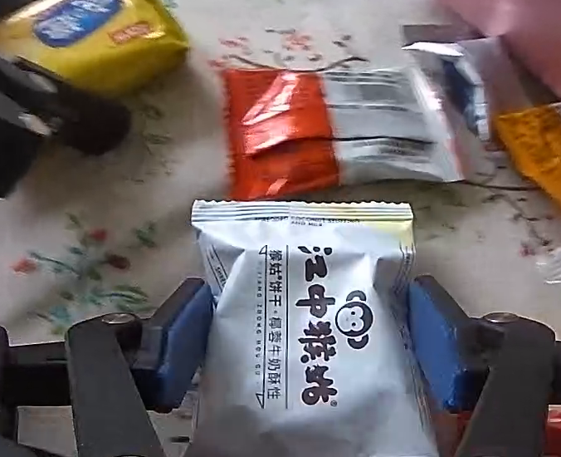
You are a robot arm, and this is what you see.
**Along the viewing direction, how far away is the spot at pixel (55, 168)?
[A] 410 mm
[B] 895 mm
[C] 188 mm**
C

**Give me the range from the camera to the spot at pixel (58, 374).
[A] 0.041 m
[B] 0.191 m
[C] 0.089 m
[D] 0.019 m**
C

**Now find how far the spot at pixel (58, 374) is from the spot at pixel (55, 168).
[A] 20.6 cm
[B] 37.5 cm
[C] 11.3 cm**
C

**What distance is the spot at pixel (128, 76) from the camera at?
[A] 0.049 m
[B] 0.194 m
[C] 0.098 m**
B

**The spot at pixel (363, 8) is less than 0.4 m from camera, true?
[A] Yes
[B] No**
A

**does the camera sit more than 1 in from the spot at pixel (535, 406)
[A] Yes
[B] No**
A

